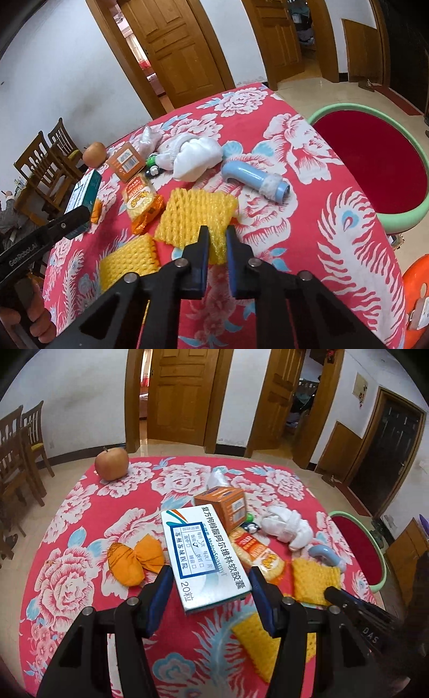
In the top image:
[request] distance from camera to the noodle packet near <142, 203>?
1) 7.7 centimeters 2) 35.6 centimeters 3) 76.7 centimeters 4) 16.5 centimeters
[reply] 4)
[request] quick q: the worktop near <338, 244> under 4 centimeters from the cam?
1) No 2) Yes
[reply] 1)
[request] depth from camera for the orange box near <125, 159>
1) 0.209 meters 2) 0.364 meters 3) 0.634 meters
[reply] 1)
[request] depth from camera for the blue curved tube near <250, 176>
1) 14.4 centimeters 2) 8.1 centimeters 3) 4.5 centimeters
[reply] 1)
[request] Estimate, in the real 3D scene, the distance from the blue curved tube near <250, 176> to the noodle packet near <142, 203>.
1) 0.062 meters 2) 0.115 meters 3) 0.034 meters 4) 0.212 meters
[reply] 2)
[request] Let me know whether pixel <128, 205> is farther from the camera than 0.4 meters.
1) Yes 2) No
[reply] 2)
